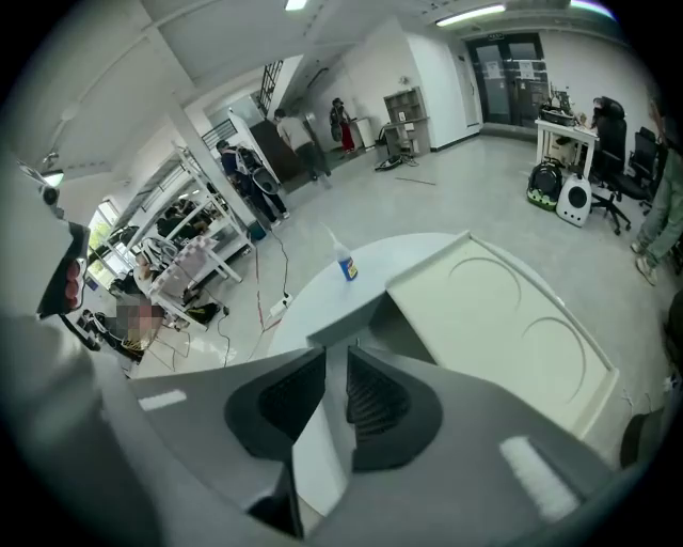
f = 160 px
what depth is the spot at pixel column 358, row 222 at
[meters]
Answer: The range from the camera to the spot at pixel column 358, row 222 is 1.769m.
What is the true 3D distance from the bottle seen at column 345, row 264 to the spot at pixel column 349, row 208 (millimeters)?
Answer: In the real scene, the bottle seen at column 345, row 264 and the spot at pixel column 349, row 208 are separated by 1940mm, point to point.
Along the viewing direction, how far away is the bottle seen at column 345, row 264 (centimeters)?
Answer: The bottle seen at column 345, row 264 appears at a camera distance of 30.7cm.
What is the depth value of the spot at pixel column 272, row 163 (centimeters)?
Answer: The estimated depth of the spot at pixel column 272, row 163 from the camera is 350.1cm.
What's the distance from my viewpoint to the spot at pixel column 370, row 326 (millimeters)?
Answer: The spot at pixel column 370, row 326 is at a depth of 245mm.
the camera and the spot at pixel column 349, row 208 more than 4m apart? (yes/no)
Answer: no
